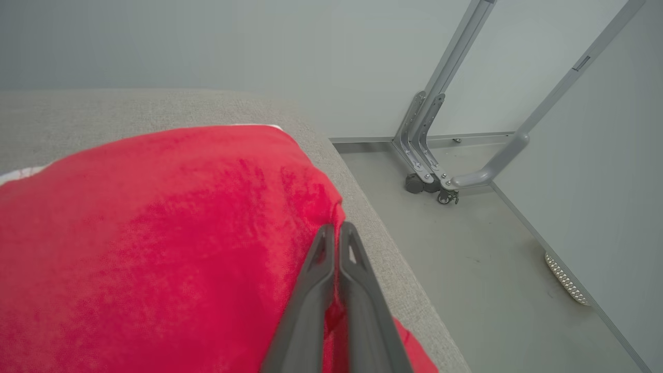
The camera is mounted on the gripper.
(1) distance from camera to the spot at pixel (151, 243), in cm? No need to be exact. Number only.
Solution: 12
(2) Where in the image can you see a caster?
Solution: (432, 186)
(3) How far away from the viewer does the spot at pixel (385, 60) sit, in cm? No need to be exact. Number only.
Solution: 62
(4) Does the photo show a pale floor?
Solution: Yes.
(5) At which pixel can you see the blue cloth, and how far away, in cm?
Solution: Blue cloth not found.
